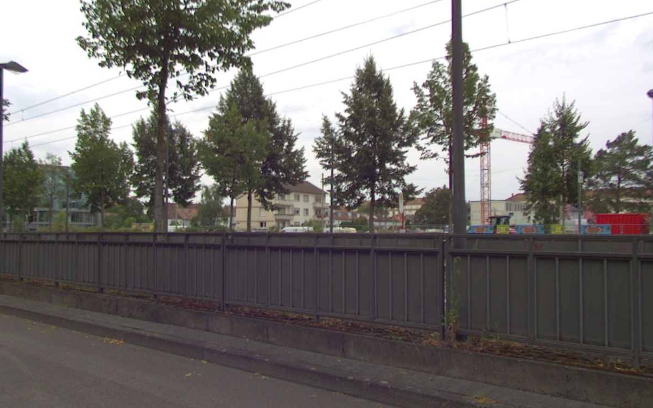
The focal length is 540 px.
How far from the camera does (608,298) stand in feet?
14.0

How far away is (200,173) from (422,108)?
97.8 ft

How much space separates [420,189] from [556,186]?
770 centimetres

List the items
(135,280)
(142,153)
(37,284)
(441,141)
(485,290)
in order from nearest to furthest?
(485,290) < (135,280) < (37,284) < (441,141) < (142,153)

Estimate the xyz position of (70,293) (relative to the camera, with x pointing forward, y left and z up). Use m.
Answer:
(8.39, 4.16, -1.42)

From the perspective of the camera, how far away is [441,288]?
4.92m

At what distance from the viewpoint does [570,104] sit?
27.1m

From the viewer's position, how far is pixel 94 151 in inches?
1086

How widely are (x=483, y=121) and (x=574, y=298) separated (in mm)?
13552

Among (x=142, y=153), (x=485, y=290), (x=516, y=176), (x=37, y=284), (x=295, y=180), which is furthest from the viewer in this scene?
(x=142, y=153)

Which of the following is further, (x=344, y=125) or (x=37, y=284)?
(x=344, y=125)

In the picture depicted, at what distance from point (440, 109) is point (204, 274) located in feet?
38.7

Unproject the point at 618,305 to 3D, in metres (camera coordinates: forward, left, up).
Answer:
(4.21, -2.11, -0.73)

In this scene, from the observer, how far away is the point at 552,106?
1067 inches

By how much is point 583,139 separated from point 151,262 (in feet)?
81.0

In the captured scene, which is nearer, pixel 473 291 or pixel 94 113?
pixel 473 291

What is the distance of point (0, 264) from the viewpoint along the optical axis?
10245mm

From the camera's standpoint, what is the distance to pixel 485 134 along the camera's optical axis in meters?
17.7

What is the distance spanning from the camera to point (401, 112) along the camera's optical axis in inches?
1265

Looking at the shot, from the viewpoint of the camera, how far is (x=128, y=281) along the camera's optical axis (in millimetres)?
7719

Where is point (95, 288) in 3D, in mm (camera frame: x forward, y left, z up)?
(8465, 3756, -1338)

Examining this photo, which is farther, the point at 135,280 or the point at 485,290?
the point at 135,280

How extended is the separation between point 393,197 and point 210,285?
1051 inches
